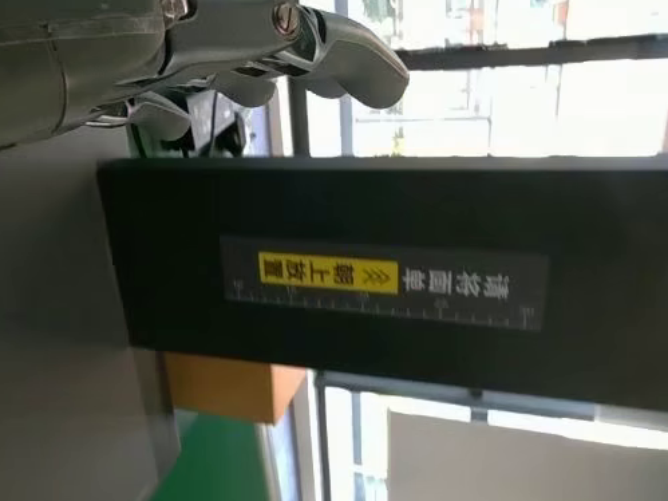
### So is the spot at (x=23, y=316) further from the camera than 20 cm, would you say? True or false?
true

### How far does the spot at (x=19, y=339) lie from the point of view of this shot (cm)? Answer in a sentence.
The spot at (x=19, y=339) sits about 32.6 cm away.

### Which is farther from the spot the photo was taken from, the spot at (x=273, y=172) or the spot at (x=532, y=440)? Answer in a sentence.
The spot at (x=532, y=440) is further.

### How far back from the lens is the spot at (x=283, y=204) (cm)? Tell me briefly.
Roughly 37.2 cm.

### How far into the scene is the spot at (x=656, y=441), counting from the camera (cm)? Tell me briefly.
Around 301.2 cm.

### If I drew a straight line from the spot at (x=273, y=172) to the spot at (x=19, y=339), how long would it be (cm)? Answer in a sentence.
I get 18.7 cm.

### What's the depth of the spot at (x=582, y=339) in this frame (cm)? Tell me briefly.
Roughly 36.2 cm.

